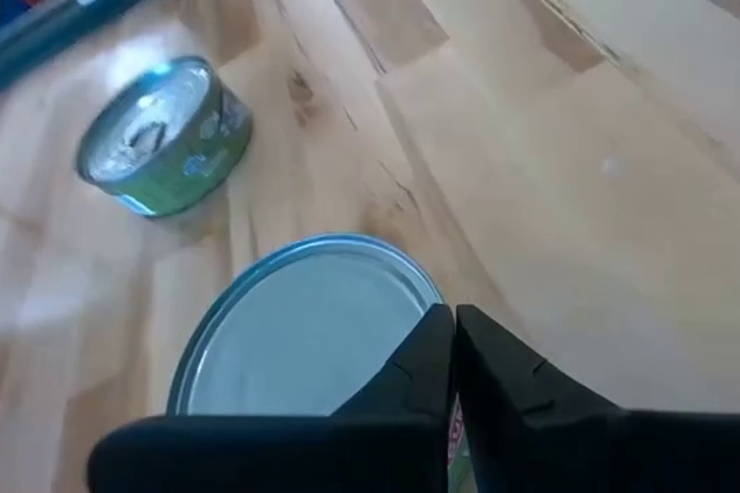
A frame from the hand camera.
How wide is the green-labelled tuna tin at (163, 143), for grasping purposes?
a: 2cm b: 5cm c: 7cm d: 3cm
c
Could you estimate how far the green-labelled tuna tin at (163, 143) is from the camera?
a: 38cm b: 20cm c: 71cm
b
